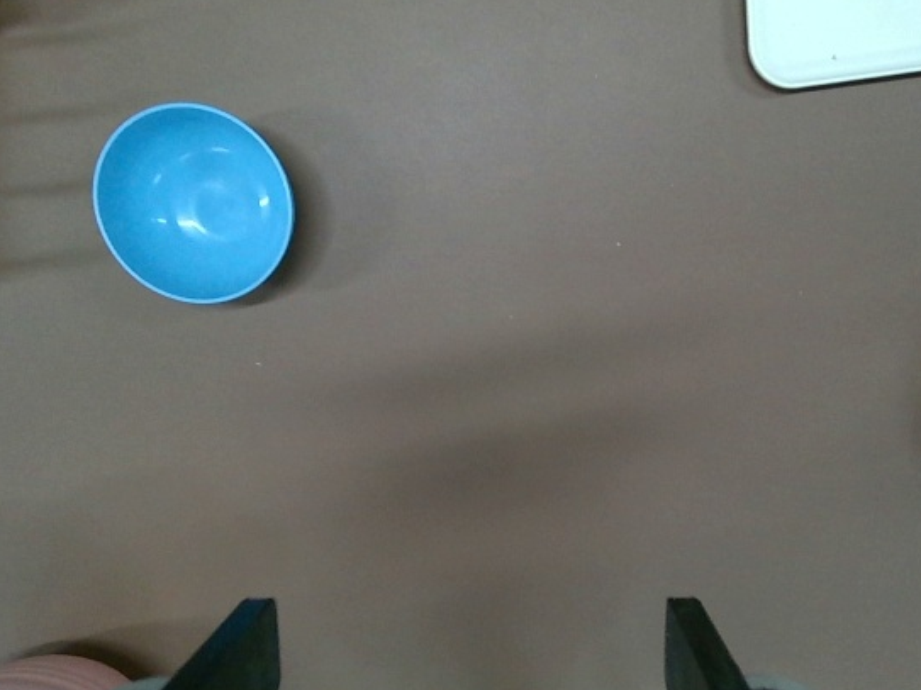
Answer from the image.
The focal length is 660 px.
[request] So is the blue bowl at pixel 192,195 left of the fingers, or right of them? Tell me briefly.
[reply] Left!
[request] Along the tool's pointing axis, how far past the tip is the blue bowl at pixel 192,195? Tell me briefly.
[reply] Looks like 341 mm.
[request] How far should the fingers shift up or down, in the wrist frame, to be in line with the blue bowl at pixel 192,195? Answer in a sentence.
[reply] You need 159 mm up.
